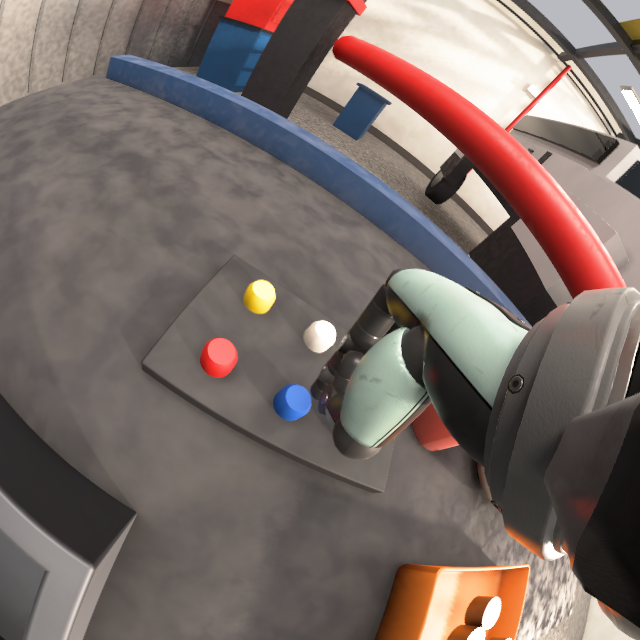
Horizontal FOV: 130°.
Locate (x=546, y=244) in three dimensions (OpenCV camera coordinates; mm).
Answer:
(636, -212, 590)

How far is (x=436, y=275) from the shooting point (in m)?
0.108

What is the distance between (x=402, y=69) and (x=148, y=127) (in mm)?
1015

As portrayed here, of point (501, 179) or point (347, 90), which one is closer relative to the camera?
point (501, 179)

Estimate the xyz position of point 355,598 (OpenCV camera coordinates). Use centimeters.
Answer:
(3.0, 23.3, 15.1)

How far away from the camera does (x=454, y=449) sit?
297 mm

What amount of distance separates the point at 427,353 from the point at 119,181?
0.363 meters

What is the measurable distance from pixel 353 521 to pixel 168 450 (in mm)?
159

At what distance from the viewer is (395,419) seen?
0.090m

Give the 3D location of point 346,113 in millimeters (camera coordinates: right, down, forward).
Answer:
(438, -3409, 3761)

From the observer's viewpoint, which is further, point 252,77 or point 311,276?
point 252,77

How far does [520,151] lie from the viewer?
22.60 inches

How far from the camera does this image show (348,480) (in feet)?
0.660

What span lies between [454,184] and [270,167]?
10.792ft

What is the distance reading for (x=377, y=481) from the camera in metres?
0.209

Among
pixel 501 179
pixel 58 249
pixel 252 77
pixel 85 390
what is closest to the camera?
pixel 85 390

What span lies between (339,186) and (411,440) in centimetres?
41.2

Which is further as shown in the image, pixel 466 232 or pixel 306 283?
pixel 466 232

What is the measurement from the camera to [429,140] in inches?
191.25

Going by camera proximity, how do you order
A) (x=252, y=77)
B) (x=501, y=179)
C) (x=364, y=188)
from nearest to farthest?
1. (x=364, y=188)
2. (x=501, y=179)
3. (x=252, y=77)

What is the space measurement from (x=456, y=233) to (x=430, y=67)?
3695mm

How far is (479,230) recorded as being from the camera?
213.59 inches

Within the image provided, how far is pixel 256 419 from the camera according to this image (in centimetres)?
19.0
